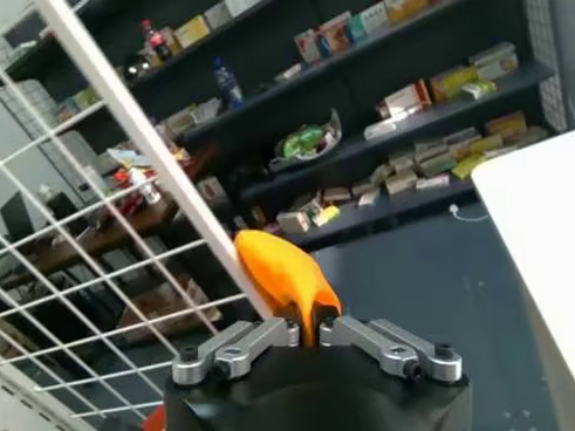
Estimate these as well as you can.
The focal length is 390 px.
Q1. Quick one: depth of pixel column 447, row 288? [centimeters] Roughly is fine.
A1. Depth: 140 cm.

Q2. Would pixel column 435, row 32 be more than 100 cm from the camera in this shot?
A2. Yes

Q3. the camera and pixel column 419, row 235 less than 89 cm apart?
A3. No

